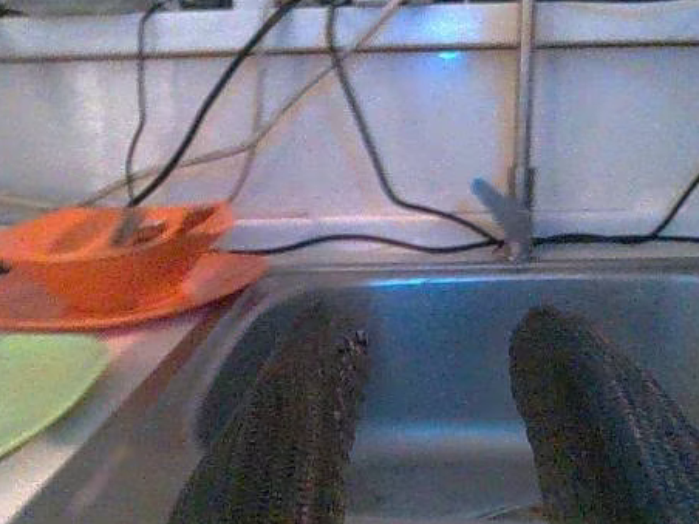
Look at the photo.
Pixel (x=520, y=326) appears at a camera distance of 9.8 cm.
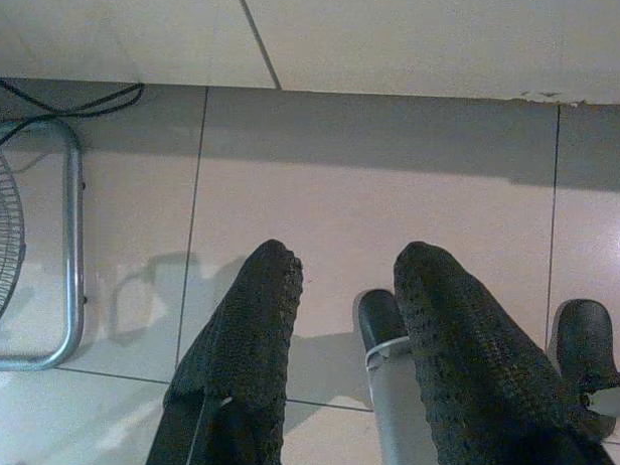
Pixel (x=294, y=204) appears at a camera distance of 69.1 cm.
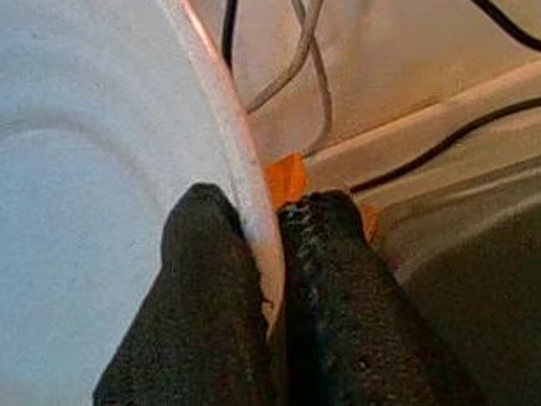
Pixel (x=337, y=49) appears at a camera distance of 49.5 cm.
